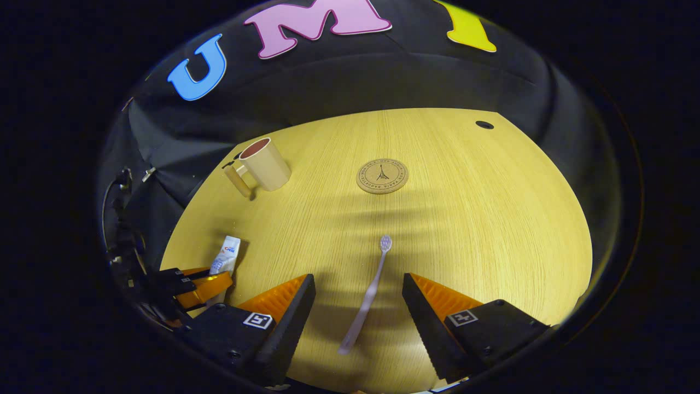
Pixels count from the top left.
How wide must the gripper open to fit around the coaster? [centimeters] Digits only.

8.8

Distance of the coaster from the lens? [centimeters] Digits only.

29.9

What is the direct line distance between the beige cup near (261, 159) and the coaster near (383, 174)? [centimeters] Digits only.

22.9

